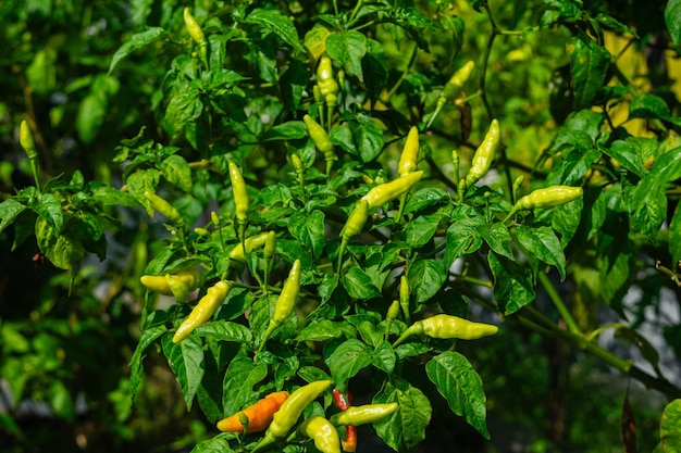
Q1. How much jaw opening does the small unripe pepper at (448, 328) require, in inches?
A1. 0.4 inches.

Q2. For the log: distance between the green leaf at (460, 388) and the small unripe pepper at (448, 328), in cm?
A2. 3.0 centimetres.

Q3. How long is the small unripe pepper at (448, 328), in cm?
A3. 4.6 centimetres.

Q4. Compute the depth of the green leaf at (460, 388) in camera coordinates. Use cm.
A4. 60.5 centimetres.

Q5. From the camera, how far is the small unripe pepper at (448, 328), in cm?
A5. 61.4 centimetres.

